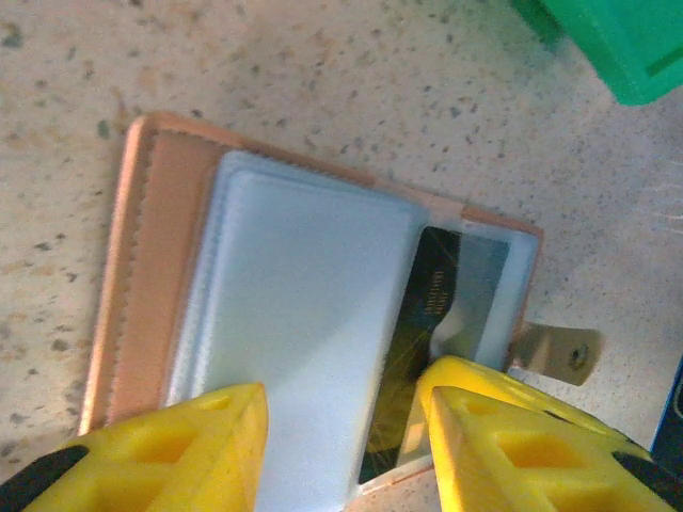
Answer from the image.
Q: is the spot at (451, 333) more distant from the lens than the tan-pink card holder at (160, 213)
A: Yes.
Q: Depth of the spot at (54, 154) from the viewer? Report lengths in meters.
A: 0.070 m.
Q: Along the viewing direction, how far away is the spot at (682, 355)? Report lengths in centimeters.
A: 44.4 cm.
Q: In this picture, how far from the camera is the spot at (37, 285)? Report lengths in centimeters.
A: 7.3 cm.
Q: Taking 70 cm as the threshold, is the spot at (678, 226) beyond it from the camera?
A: No.
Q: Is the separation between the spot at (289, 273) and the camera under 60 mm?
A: No.
